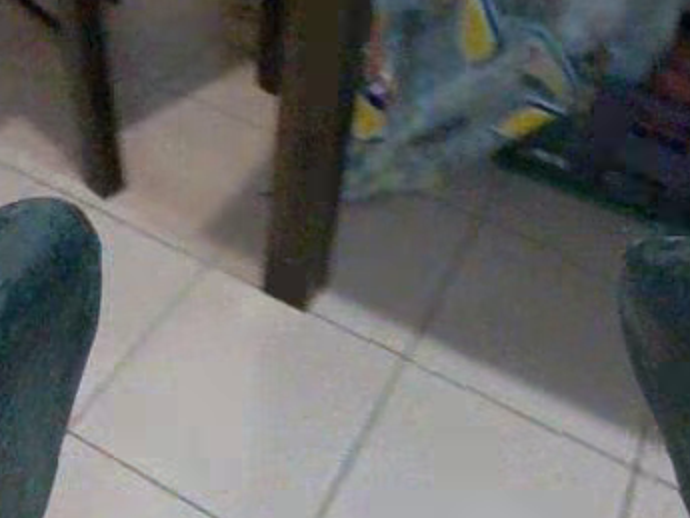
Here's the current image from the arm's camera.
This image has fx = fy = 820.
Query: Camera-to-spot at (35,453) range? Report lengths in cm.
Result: around 8.1 cm
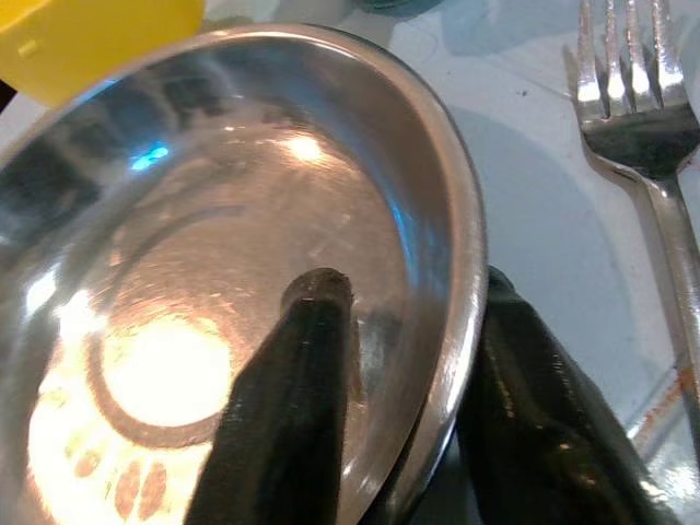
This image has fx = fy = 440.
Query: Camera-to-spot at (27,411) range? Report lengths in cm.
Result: around 14.3 cm
